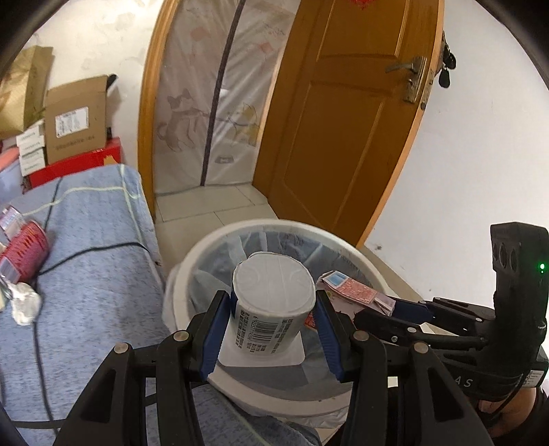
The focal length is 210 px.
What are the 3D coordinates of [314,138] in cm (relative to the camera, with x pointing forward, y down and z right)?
(89.4, -47.6, 19.9)

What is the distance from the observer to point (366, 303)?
0.15 m

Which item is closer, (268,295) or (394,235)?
(268,295)

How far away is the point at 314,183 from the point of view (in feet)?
3.05

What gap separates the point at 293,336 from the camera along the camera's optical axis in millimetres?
117

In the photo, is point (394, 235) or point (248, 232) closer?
point (248, 232)

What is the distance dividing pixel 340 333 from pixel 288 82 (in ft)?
4.50

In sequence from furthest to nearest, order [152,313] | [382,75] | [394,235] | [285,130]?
[285,130] > [394,235] > [382,75] > [152,313]

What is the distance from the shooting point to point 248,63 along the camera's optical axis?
939 millimetres

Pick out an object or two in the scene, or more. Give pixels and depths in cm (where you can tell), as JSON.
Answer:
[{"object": "crushed red can", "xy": [22, 250]}, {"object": "white plastic yoghurt cup", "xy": [271, 302], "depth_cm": 10.2}, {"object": "blue woven cloth", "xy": [100, 257], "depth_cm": 16.6}, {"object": "round white bin", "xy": [206, 247], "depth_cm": 22.6}]

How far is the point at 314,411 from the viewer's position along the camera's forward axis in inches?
4.46

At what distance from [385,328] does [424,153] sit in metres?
0.99

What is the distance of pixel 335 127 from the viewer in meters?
0.76

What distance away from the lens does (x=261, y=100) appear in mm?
1177

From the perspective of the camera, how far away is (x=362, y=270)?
0.27 m

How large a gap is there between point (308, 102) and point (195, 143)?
70.6cm

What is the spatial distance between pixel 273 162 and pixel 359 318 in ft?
4.25

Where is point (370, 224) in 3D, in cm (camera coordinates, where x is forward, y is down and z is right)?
(66.5, -5.2, 33.5)
